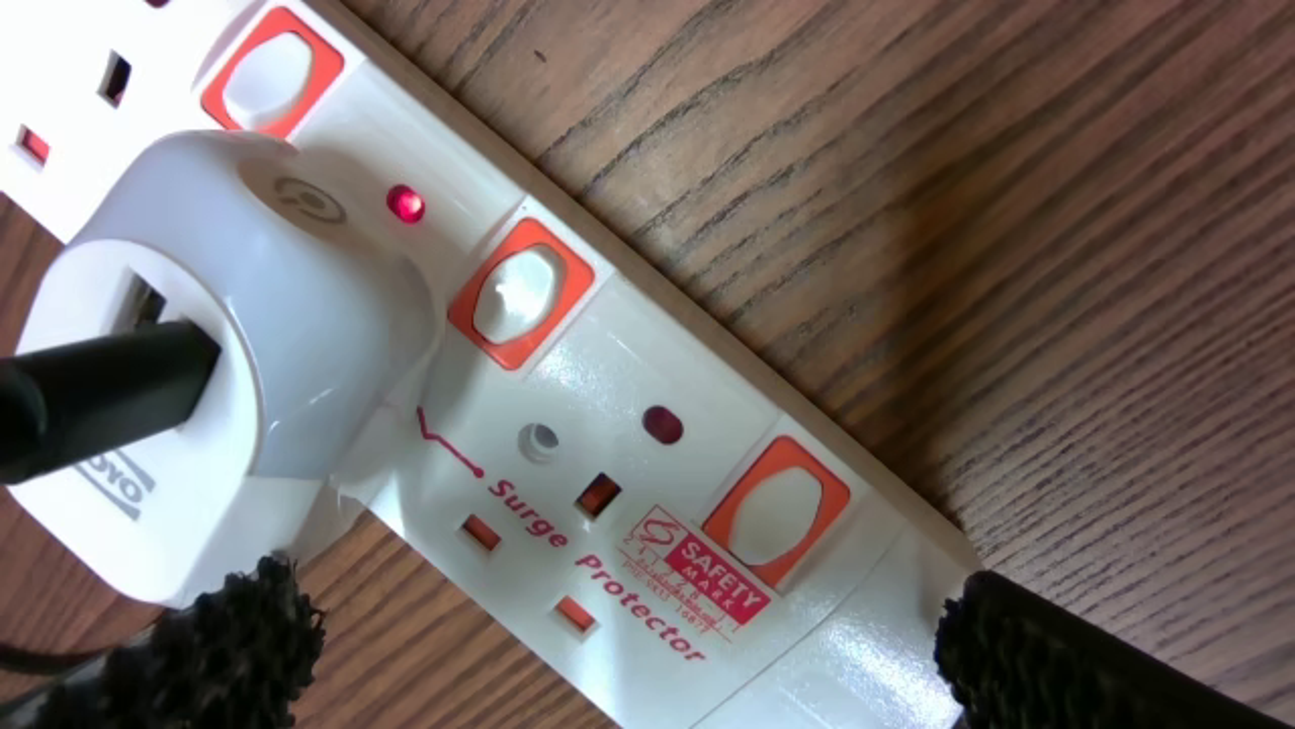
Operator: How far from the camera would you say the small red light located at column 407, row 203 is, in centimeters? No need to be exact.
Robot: 11
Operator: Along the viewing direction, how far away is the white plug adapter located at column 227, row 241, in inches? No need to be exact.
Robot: 3
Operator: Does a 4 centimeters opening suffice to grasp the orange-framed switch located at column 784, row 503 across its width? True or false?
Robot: true
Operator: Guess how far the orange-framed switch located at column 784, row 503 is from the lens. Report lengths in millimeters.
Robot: 105
